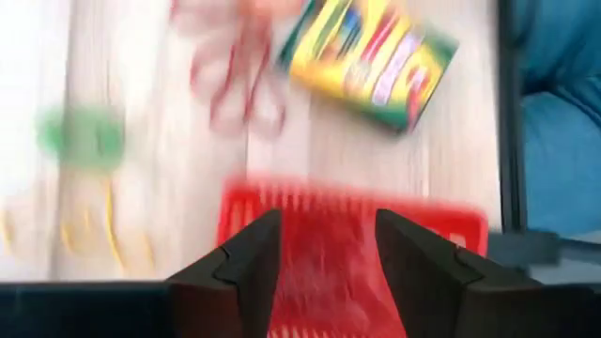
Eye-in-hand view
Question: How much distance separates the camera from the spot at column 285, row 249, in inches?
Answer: approx. 8.6 in

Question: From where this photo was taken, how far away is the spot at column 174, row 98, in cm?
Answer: approx. 22.8 cm

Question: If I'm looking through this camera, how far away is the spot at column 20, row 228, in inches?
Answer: approx. 8.5 in

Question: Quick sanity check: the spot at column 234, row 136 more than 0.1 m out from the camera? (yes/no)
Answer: yes

